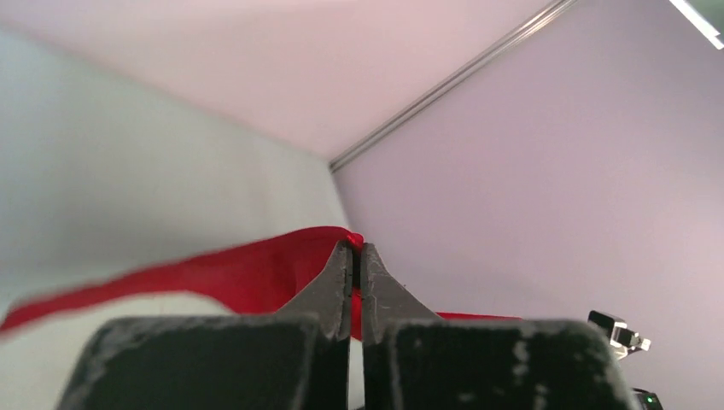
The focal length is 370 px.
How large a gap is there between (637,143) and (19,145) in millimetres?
1094

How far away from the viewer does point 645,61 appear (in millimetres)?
787

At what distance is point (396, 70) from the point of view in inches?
36.89

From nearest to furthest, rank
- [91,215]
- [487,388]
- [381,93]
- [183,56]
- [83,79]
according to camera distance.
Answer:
[487,388]
[91,215]
[83,79]
[183,56]
[381,93]

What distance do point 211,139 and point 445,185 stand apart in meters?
0.60

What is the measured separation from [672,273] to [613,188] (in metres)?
0.20

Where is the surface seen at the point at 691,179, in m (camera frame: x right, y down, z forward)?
(0.644, -0.053, 0.713)

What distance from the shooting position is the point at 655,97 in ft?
2.52

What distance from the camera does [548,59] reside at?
903 mm

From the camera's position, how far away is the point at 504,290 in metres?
0.88

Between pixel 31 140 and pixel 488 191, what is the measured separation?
0.90m

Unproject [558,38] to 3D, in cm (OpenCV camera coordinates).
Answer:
(48.1, -41.4, 89.7)

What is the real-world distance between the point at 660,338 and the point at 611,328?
1.063 ft

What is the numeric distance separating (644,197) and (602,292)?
0.703ft

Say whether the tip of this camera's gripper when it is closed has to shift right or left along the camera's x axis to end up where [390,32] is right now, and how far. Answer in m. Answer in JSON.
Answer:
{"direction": "right", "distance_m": 0.062}

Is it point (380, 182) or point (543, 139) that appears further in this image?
point (380, 182)

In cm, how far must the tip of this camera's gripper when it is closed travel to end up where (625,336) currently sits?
51.0

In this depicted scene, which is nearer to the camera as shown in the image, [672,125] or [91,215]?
[91,215]

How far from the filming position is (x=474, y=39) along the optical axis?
3.034ft

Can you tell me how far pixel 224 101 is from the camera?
2.779 ft

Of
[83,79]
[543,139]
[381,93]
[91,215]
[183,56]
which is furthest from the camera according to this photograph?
[381,93]

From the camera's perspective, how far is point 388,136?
1142 millimetres

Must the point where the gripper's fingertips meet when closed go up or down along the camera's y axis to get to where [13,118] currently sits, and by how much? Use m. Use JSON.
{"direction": "up", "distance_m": 0.143}

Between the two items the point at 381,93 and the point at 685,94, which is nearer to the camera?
the point at 685,94

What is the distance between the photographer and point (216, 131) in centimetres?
83.3

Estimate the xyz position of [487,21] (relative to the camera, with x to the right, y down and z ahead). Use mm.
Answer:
(302, -449, 886)

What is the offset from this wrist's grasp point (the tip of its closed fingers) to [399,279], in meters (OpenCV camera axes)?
(0.104, 0.189, 0.891)
